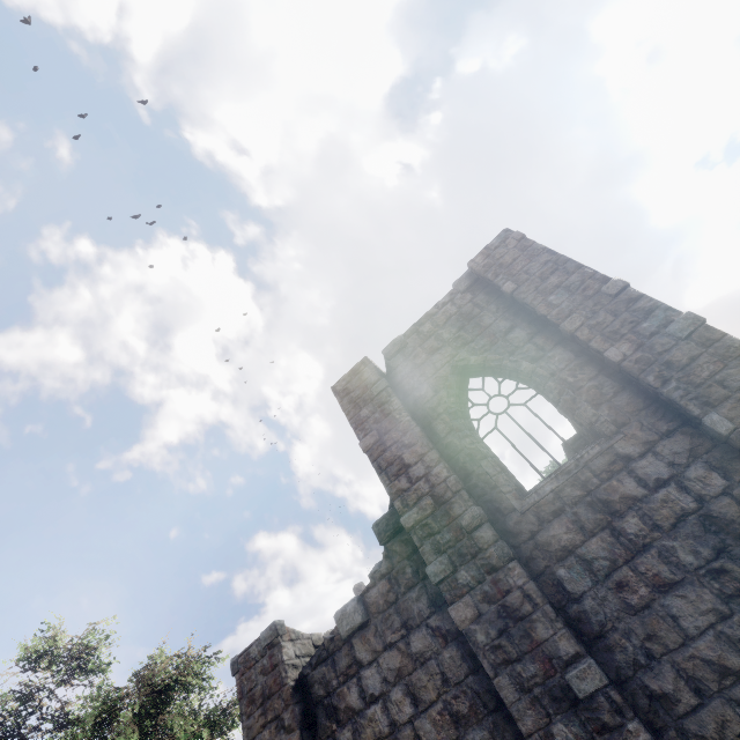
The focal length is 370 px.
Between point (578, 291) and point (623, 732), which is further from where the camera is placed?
point (578, 291)

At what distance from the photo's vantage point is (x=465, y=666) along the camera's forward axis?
5.66m

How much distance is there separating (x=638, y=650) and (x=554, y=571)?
1.21m

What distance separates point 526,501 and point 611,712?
267 centimetres

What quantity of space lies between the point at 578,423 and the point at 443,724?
520cm

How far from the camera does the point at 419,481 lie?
7145 mm

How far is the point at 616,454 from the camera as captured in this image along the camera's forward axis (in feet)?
19.4

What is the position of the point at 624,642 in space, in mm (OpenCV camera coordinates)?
(3346, 3573, 4855)

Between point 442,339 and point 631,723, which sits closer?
point 631,723

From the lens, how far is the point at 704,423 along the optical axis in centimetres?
527

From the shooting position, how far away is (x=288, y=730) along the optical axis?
6379mm

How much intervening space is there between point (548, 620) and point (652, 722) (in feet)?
4.48

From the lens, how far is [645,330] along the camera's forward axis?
6262 millimetres

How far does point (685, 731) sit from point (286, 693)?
5.95 m

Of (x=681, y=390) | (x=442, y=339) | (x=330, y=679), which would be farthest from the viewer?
(x=442, y=339)

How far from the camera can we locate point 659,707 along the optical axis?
14.6 feet

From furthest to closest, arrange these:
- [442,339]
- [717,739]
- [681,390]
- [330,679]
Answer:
[442,339]
[330,679]
[681,390]
[717,739]

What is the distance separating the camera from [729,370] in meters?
5.40

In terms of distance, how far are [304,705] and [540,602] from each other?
15.6 ft

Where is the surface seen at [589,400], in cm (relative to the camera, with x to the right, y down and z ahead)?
(386, 54, 651)

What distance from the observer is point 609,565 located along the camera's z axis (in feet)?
17.4

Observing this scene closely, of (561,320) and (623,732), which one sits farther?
(561,320)

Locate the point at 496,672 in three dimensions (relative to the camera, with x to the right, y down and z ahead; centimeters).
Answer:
(177, 422, 516)
